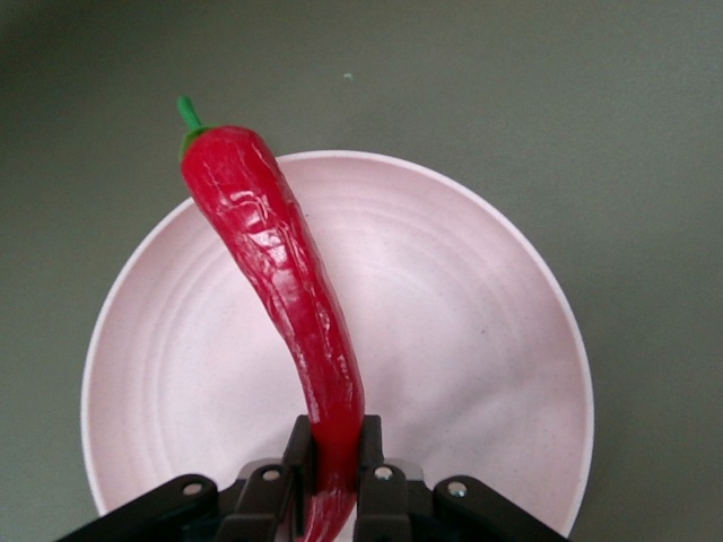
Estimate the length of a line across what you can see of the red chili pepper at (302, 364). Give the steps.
Actual size ~ 12.8 cm
Opposite edges: (223, 126), (351, 509)
Size in pixels = sqrt((351 - 223)**2 + (509 - 126)**2) = 404 px
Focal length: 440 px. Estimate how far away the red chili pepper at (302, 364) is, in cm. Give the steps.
Distance from the camera = focal length * actual size / size in pixels = 440 * 12.8 / 404 = 13.9 cm
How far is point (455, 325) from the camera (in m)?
0.183
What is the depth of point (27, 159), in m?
0.218
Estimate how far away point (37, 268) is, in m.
0.211
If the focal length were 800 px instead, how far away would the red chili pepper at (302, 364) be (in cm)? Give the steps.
Distance from the camera = focal length * actual size / size in pixels = 800 * 12.8 / 404 = 25.3 cm
